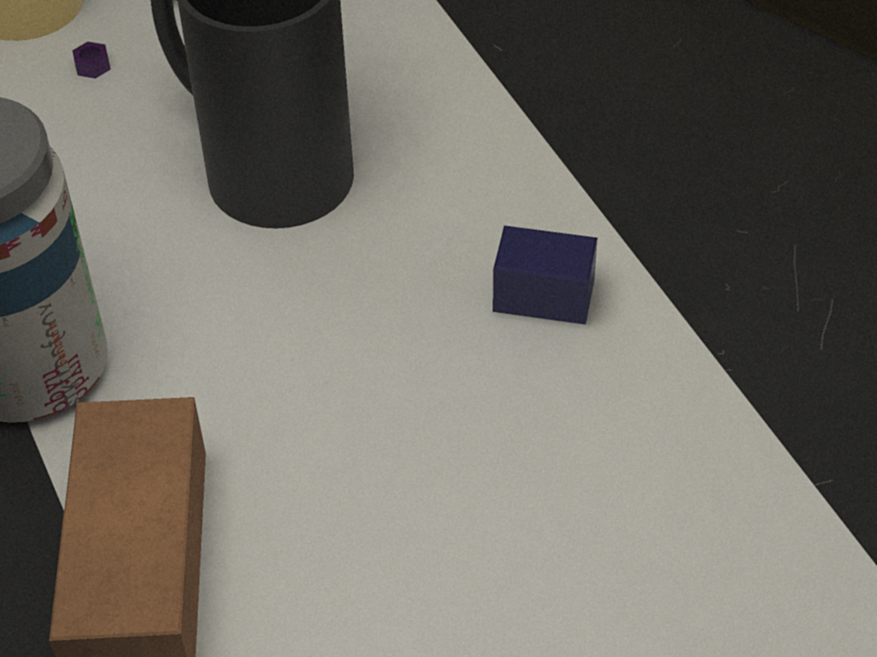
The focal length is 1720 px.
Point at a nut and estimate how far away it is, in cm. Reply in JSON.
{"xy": [91, 60], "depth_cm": 81.4}
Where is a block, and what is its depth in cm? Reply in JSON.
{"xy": [544, 275], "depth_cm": 69.2}
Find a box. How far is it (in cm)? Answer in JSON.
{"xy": [131, 531], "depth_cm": 60.2}
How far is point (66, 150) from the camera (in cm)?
78.5
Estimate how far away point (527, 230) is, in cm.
70.7
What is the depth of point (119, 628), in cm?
57.7
